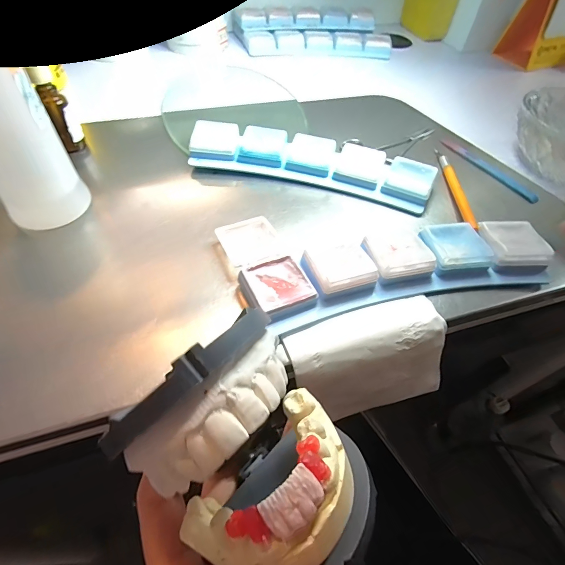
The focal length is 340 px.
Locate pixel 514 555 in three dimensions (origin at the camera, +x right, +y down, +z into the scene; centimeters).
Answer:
(51.7, 60.7, 75.6)

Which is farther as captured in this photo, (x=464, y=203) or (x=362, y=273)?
(x=464, y=203)

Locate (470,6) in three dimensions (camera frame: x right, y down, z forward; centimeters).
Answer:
(29.5, -43.2, 52.9)

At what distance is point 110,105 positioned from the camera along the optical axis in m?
0.414

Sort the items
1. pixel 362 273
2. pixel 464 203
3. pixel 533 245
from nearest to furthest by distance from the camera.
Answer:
pixel 362 273
pixel 533 245
pixel 464 203

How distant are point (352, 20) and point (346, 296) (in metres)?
0.554

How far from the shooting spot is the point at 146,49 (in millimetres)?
505

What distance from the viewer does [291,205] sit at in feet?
0.974

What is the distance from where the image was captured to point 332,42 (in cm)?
52.7

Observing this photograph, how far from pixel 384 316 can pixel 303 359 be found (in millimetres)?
67

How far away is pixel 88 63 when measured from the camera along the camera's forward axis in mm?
469

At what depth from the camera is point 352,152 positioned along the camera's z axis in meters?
0.323

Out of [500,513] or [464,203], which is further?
[500,513]

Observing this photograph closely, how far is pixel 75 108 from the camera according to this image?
1.303 feet

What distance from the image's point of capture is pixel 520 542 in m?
0.761

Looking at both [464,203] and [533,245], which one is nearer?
[533,245]

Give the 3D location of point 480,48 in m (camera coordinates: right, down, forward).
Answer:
(0.320, -0.377, 0.545)

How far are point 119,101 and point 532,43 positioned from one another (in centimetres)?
59.7

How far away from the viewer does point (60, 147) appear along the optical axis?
25.3 cm

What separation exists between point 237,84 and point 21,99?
11.99 inches

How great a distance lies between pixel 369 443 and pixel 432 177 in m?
0.308

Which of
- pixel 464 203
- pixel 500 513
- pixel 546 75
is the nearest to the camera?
pixel 464 203

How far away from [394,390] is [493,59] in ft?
1.938
